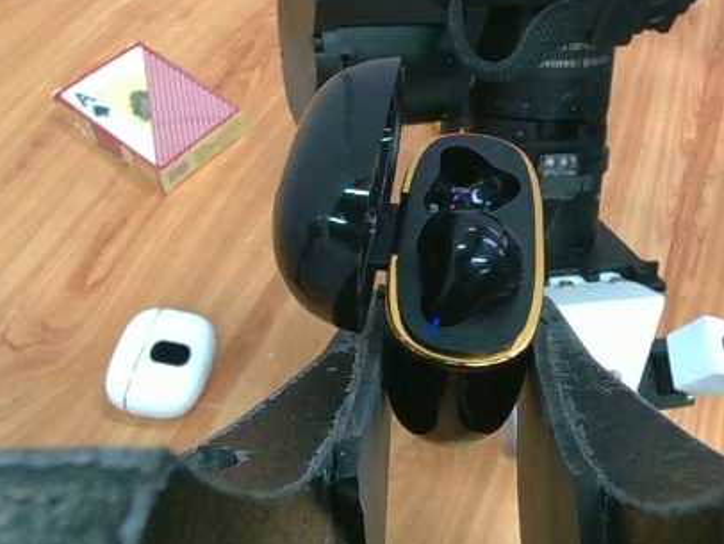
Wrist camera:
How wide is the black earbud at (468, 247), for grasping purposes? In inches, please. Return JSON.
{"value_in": 0.6}
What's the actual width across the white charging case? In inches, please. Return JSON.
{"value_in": 1.8}
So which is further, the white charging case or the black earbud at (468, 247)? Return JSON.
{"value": "white charging case"}
